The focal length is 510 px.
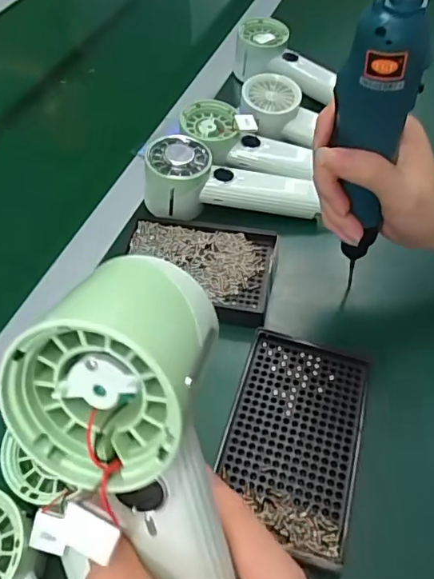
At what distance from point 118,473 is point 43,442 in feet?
0.095

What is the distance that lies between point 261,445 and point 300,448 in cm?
2.7

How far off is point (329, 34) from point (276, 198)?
1.383 ft

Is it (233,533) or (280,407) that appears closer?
(233,533)

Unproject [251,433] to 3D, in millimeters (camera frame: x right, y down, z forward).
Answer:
(24, 100, 370)

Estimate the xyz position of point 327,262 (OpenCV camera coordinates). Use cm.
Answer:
(10.7, -2.7, 49.4)

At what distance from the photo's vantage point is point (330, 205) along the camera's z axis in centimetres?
35.0

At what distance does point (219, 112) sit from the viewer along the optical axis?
518 millimetres

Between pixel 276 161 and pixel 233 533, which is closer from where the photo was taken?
pixel 233 533

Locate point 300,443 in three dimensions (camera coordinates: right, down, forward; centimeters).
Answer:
(5.7, 10.4, 36.5)

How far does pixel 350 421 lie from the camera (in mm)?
372

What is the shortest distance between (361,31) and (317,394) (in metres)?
0.247

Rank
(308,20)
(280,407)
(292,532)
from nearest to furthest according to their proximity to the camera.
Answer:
(292,532), (280,407), (308,20)

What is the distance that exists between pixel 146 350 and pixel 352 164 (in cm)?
20.7

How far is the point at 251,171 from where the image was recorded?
497 mm

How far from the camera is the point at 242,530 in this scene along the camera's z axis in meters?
0.235

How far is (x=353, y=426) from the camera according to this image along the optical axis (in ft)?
1.213

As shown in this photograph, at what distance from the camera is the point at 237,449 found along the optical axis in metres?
0.364

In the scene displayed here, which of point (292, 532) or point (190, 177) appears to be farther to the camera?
point (190, 177)

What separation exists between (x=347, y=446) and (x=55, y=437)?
235mm

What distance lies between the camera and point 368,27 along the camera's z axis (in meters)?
0.254

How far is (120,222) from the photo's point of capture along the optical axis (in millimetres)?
498

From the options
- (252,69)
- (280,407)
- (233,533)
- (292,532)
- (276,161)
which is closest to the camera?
(233,533)
